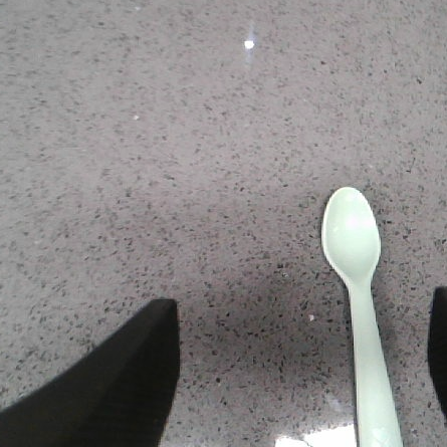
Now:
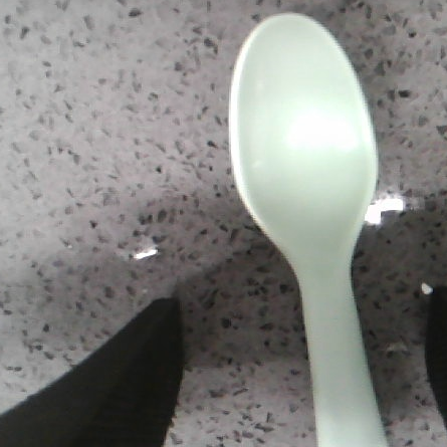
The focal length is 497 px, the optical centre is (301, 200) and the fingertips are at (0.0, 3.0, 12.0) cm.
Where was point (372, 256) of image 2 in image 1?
[378, 289]
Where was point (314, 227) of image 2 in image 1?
[354, 266]
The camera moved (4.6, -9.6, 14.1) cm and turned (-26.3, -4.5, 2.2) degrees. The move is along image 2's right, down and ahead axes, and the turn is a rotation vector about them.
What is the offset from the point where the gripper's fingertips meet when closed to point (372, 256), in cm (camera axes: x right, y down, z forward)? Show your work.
Match in image 1: (378, 289)
Lens distortion: small
With the camera's turn undone = (378, 289) rotated by (26.3, 4.5, -2.2) degrees = (421, 52)
Disparity in y = 52 - 256 = -204 px
Pixels from centre = 52 - 200 = -148 px
Depth = (focal length · move down - pixels from centre · move ahead) / disparity = (497 · (-9.6) - (-148) · 14.1) / (-204) = (-4771.2 - (-2086.8)) / (-204) = -2684.4 / (-204) = 13.2 cm
Right of the camera = (x - centre x) · depth / focal length = (372 - 301) · 13.2 / 497 = 1.9 cm
Down from the camera = (y - centre y) · depth / focal length = (256 - 200) · 13.2 / 497 = 1.5 cm
Offset = (right, down, depth) - fingertips = (1.9, 1.5, 13.2) - (0.0, 3.0, 12.0) = (1.9, -1.5, 1.2) cm
If I closed now, would that point be between the fingertips? no
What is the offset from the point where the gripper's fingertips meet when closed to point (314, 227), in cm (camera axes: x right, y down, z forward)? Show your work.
Match in image 1: (354, 266)
Lens distortion: small
With the camera's turn undone = (354, 266) rotated by (26.3, 4.5, -2.2) degrees = (396, 28)
Disparity in y = 28 - 227 = -199 px
Pixels from centre = 28 - 200 = -172 px
Depth = (focal length · move down - pixels from centre · move ahead) / disparity = (497 · (-9.6) - (-172) · 14.1) / (-199) = (-4771.2 - (-2425.2)) / (-199) = -2346 / (-199) = 11.8 cm
Right of the camera = (x - centre x) · depth / focal length = (314 - 301) · 11.8 / 497 = 0.3 cm
Down from the camera = (y - centre y) · depth / focal length = (227 - 200) · 11.8 / 497 = 0.6 cm
Offset = (right, down, depth) - fingertips = (0.3, 0.6, 11.8) - (0.0, 3.0, 12.0) = (0.3, -2.4, -0.2) cm
If I closed now, would that point be between the fingertips? no
